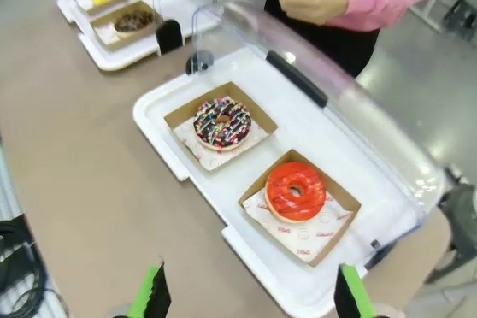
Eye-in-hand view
From the camera's angle, does the red donut at (x=294, y=186) head right if it's pushed away from the chocolate donut at (x=222, y=124)?
Answer: Yes.
If a laser pointer held at the red donut at (x=294, y=186) put its dot on the chocolate donut at (x=222, y=124), in which direction across the image was it shining, right or left?
Answer: Left.
Suppose the arm on whichever side of the frame is closer handles the cardboard box at (x=104, y=22). Is that the left-side arm?
Answer: Yes.
